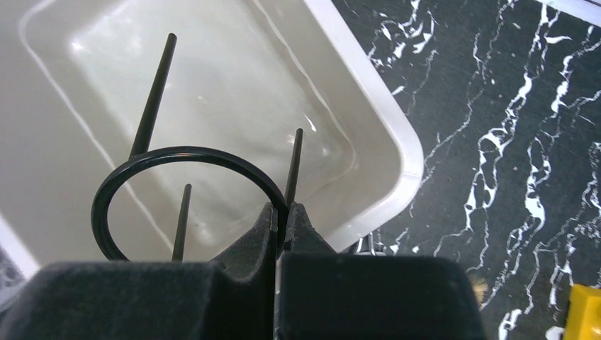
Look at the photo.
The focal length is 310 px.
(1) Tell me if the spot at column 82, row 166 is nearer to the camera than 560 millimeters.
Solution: Yep.
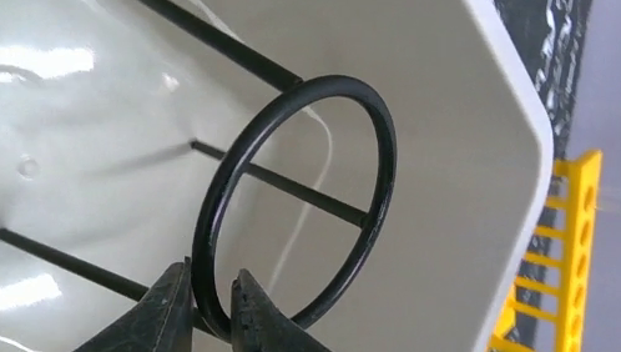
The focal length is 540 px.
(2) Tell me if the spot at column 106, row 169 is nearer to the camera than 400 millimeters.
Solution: Yep.
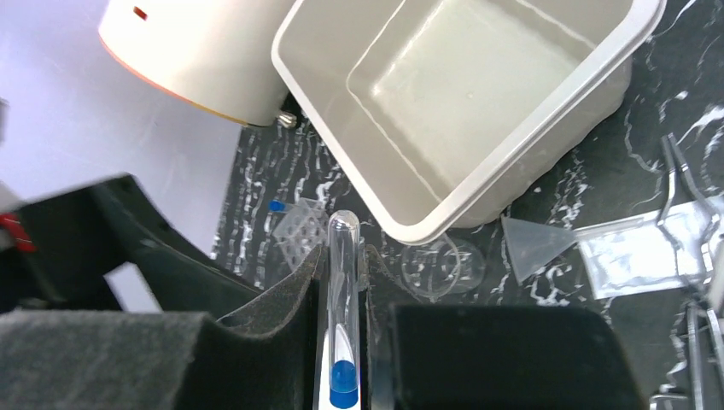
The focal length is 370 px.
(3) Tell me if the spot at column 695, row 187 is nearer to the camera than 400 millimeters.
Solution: Yep.
